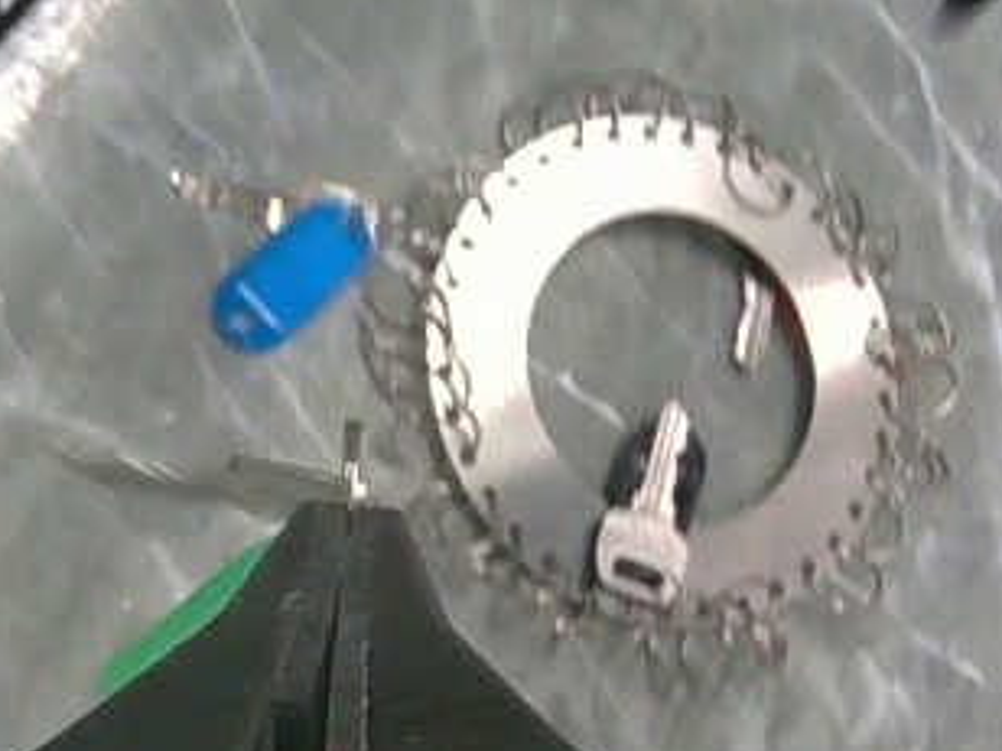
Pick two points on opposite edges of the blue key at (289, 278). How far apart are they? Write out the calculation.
Actual span ≈ 4.9 cm
Edges: (223, 336), (363, 215)
Span in pixels = sqrt((363 - 223)^2 + (336 - 215)^2) = 185 px
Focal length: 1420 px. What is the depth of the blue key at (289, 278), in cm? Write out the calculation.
Depth = focal length * actual span / span in pixels = 1420 * 4.9 / 185 = 37.6 cm
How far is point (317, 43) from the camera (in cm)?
38.4
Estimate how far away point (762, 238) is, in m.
0.399
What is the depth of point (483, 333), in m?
0.368
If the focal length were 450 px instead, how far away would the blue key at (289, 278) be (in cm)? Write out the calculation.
Depth = focal length * actual span / span in pixels = 450 * 4.9 / 185 = 11.9 cm
